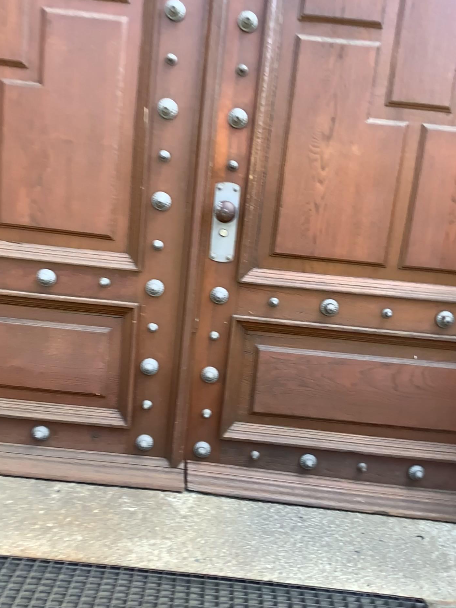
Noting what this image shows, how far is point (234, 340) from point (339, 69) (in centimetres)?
100

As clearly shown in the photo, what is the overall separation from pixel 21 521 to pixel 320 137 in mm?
1590

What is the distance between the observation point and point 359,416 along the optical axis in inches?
76.9

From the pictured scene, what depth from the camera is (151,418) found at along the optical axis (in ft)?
6.45

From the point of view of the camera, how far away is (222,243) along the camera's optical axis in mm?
1846

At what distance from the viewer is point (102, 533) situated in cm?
163

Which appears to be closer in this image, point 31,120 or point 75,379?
point 31,120

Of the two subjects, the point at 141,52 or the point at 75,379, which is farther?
the point at 75,379

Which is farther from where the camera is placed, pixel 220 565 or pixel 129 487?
pixel 129 487

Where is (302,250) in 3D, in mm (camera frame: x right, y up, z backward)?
(268, 191, -1859)

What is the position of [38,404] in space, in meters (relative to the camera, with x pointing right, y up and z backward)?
(-0.71, -0.38, -1.96)

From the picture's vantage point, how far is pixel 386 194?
1.81m

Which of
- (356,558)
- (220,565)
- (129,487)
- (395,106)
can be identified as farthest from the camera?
(129,487)

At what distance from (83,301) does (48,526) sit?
0.75 m

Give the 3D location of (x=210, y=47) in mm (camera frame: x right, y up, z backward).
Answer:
(-60, 856, -1732)

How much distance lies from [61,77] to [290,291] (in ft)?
3.55

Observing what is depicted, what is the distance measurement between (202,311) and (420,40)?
1.17 m

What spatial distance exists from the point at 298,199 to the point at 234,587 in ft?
4.06

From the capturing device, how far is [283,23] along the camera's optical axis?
172 centimetres

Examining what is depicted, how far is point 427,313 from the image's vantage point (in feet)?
6.13

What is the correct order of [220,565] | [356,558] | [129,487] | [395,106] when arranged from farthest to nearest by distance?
[129,487], [395,106], [356,558], [220,565]

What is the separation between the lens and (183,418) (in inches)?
76.5

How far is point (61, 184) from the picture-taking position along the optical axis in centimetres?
182
